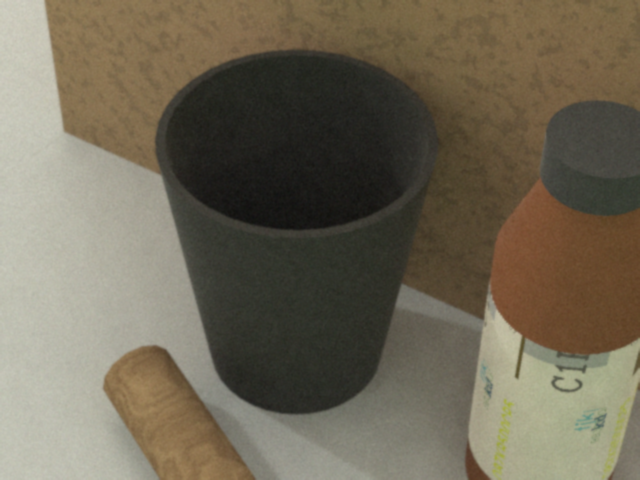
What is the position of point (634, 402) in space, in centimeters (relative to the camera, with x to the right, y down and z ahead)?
(10.6, 5.5, 48.8)

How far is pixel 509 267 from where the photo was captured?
1.282 feet

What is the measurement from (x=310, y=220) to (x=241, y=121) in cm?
4.9

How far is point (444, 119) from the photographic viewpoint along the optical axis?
462 mm

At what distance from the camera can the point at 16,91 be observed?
0.60 metres

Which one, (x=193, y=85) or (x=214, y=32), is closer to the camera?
(x=193, y=85)

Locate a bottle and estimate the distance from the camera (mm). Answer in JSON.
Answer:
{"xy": [564, 309], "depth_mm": 382}

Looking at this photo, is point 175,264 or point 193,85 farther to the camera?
point 175,264

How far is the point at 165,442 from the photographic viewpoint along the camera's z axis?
0.45 metres

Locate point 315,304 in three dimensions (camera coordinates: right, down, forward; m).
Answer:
(-0.001, 0.019, 0.432)

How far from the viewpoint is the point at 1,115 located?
58.8 cm

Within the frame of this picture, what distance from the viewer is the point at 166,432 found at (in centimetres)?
44.7

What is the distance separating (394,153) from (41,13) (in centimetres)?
23.7

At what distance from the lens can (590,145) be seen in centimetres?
36.6

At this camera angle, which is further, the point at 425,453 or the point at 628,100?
the point at 425,453

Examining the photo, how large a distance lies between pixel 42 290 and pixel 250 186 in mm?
90

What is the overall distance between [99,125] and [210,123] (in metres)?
0.11

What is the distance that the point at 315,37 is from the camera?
0.47 meters
